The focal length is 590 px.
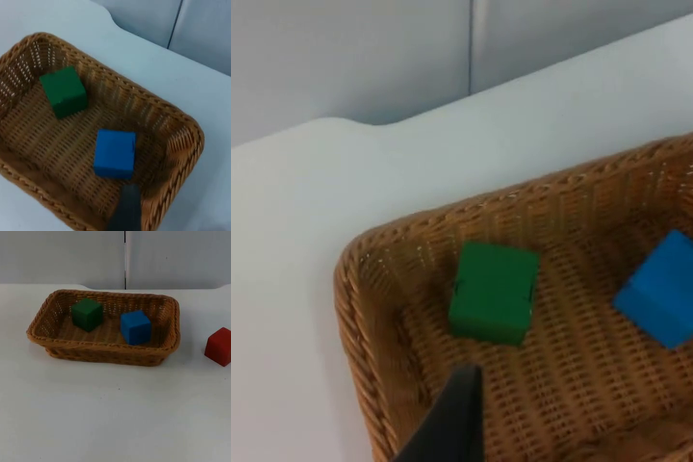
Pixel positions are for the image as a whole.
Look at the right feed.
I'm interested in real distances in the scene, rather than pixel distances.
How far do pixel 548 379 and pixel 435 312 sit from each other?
0.287 feet

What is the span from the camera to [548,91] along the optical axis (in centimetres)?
49.4

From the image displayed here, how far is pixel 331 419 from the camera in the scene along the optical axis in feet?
1.26

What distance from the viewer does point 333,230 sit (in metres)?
0.44

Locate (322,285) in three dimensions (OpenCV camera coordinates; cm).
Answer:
(-9.9, 3.9, 42.3)

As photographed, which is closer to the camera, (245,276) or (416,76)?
(245,276)

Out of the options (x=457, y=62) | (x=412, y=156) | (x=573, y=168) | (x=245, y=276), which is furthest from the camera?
(x=457, y=62)

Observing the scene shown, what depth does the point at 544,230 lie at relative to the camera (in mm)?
411

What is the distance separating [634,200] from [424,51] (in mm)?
200

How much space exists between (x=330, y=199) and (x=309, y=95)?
0.08 metres

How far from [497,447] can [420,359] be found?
0.241 ft

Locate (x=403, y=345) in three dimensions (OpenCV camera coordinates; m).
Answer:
(-0.038, 0.076, 0.390)

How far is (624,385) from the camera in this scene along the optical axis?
38.5 centimetres

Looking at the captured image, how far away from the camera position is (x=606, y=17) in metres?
0.54

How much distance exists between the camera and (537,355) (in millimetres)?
391

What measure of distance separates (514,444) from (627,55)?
338 millimetres

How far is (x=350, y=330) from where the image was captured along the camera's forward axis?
0.34 meters

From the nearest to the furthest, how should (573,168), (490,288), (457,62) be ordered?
(490,288)
(573,168)
(457,62)

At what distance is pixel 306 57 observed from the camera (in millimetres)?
424

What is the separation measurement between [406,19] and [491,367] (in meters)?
0.25

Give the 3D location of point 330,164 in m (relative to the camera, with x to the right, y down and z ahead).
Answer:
(-0.102, -0.051, 0.465)

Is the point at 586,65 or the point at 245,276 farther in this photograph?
the point at 586,65

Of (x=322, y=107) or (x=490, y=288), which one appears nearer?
(x=490, y=288)
